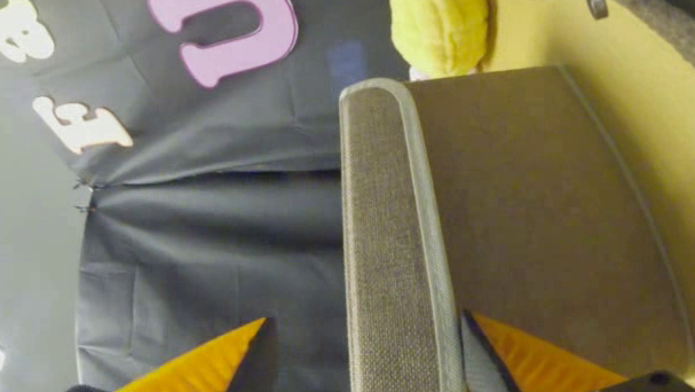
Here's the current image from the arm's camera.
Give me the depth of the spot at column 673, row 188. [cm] 15.2
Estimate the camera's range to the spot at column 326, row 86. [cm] 88.2
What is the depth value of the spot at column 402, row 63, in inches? 31.7
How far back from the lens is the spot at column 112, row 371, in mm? 942
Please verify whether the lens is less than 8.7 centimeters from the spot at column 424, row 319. Nope
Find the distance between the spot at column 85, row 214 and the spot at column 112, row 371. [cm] 74.2
